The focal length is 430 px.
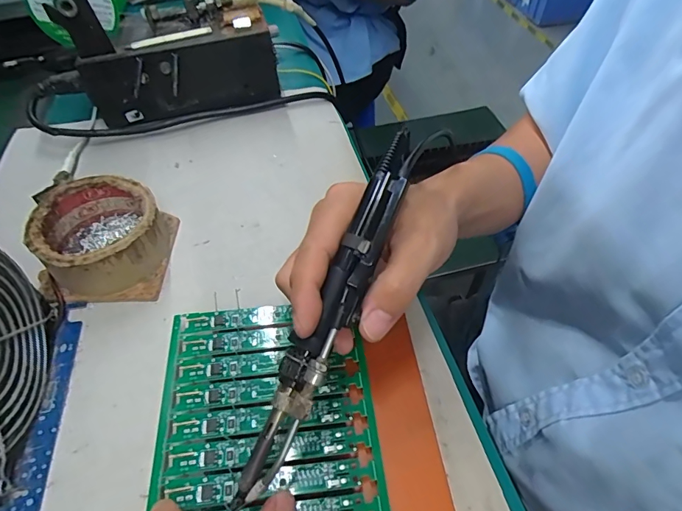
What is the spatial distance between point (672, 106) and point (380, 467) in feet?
0.778

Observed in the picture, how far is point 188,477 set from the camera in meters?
0.226

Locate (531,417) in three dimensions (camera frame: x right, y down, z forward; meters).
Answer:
(0.137, 0.116, 0.310)

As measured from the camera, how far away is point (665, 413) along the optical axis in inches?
8.82

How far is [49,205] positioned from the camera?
1.017 ft

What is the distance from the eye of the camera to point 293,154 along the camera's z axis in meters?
0.409

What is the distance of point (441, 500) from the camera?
231 mm

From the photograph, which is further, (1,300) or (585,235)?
(585,235)

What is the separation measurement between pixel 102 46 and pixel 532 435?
47.5 cm

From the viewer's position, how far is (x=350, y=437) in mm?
241

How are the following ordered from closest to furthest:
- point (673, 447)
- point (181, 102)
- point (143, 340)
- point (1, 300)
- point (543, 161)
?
point (673, 447) → point (1, 300) → point (143, 340) → point (543, 161) → point (181, 102)

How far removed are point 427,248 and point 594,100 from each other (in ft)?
0.508

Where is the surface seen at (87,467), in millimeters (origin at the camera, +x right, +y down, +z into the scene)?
(-142, 119, 242)

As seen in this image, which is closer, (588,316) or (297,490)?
(297,490)

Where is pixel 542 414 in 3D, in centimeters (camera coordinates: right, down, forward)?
(13.9, 11.0, 29.8)

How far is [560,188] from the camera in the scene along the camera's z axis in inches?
12.14

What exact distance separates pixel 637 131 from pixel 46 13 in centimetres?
44.6

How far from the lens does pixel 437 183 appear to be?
0.942 ft

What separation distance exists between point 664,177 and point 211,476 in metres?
0.280

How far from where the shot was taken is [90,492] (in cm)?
23.5

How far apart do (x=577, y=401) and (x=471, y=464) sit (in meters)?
0.090

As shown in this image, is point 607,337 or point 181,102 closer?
point 607,337

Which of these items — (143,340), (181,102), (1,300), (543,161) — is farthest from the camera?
(181,102)
